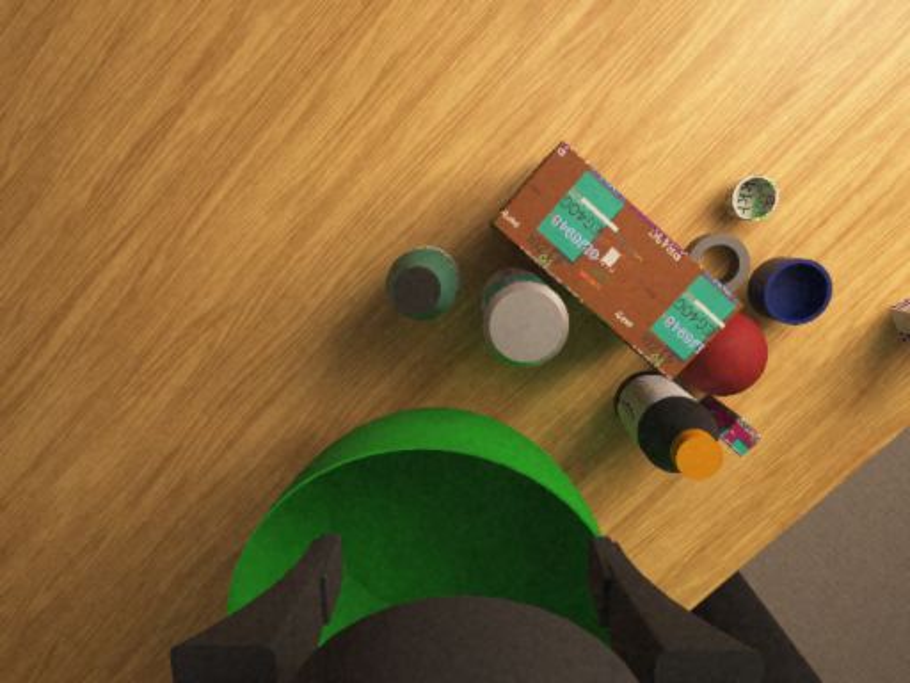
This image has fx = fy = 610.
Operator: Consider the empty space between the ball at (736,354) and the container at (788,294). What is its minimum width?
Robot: roughly 1.5 centimeters
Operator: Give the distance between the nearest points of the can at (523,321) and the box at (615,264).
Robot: roughly 0.6 centimeters
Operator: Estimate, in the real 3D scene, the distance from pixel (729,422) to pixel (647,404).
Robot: roughly 6.8 centimeters
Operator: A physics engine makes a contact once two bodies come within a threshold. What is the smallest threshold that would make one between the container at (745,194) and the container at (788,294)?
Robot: roughly 3.6 centimeters
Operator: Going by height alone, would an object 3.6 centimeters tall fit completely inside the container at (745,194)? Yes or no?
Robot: no
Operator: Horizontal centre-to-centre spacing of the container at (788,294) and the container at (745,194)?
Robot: roughly 7.8 centimeters
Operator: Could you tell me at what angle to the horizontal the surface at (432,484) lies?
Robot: roughly 0°
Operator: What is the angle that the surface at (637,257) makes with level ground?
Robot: roughly 0°
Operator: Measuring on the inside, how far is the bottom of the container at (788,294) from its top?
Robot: roughly 2.3 centimeters
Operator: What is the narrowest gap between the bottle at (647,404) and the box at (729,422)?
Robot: roughly 1.0 centimeters
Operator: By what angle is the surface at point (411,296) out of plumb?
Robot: roughly 90°
